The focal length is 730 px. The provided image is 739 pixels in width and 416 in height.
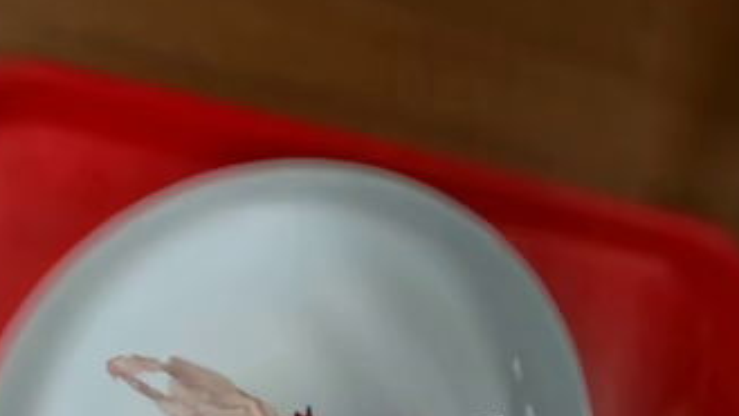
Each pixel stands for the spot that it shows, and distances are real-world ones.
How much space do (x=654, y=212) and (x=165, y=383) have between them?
0.594 ft

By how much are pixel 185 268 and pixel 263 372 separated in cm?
4.0

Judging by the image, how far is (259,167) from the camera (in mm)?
206

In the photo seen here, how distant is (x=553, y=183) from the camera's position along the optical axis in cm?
25.9

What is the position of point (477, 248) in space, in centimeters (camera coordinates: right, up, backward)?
(3.2, -1.3, -22.6)

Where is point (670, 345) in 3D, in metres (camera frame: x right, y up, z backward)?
(0.107, -0.050, -0.270)

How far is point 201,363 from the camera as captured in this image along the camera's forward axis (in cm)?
21.0

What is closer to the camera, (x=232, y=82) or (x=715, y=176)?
(x=232, y=82)

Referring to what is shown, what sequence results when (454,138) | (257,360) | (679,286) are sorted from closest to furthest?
1. (257,360)
2. (454,138)
3. (679,286)

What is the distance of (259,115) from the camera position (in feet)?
0.732

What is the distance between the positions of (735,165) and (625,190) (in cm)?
4.9

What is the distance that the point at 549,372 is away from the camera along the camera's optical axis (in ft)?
0.767

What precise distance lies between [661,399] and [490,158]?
0.108 m

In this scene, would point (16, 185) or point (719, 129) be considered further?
point (719, 129)

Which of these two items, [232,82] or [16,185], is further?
[232,82]

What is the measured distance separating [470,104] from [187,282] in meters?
0.110

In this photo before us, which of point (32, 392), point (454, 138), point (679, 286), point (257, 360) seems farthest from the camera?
point (679, 286)

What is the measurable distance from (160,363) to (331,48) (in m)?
0.110

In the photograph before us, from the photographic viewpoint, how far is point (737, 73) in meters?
0.289

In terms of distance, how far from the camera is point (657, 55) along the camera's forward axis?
10.88 inches

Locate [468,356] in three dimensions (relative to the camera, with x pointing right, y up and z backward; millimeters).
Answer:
(31, -48, -237)

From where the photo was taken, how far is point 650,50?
0.276 m

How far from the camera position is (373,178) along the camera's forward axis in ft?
0.706
